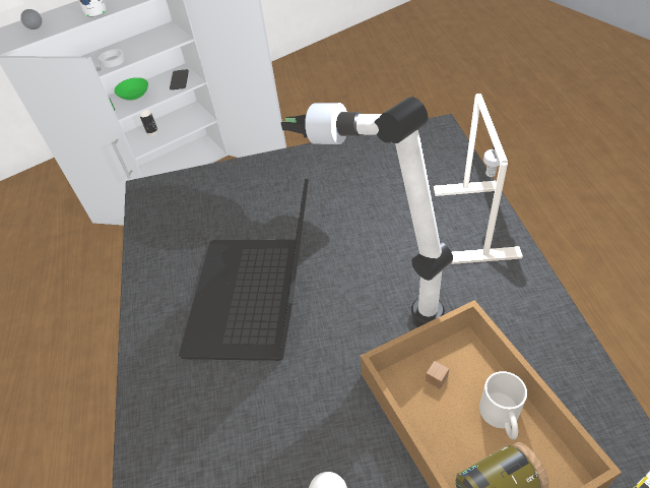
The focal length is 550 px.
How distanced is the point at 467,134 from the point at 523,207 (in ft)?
1.710

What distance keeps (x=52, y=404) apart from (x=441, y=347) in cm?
140.1

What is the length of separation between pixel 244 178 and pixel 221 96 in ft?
3.236

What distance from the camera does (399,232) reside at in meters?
1.339

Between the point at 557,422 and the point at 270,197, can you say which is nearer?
the point at 557,422

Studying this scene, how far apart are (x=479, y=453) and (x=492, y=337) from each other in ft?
0.718

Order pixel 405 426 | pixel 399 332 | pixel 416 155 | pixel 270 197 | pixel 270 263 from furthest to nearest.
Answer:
pixel 270 197, pixel 270 263, pixel 399 332, pixel 405 426, pixel 416 155

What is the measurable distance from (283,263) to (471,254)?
17.08 inches

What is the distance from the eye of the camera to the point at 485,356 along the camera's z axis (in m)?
1.095

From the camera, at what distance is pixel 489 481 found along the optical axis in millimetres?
856

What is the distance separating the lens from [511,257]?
1.246 m

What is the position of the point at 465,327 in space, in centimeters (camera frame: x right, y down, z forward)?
(29.2, 17.4, 114.0)

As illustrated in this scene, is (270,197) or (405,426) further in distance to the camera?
(270,197)

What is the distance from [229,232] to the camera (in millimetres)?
1390

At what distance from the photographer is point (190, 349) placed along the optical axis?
3.792 feet

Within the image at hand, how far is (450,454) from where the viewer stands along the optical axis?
0.973 metres

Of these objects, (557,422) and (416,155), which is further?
(557,422)

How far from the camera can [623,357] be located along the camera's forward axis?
177.5 centimetres

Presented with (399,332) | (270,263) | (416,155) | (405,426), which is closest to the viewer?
(416,155)

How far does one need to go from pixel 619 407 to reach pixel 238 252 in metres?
0.859

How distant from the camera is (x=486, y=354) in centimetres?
109.7

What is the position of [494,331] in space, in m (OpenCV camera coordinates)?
(0.323, 0.168, 1.050)

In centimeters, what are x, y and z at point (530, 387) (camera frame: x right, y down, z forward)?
(37.6, 26.2, 100.3)
